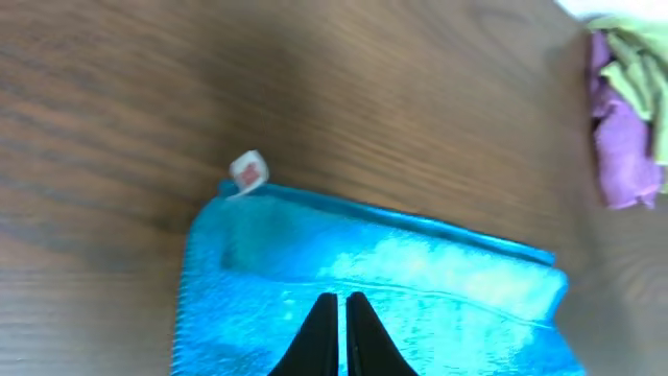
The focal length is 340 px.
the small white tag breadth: 1.8 cm.
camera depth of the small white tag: 17.4 cm.
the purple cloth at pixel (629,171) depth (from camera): 40.1 cm.
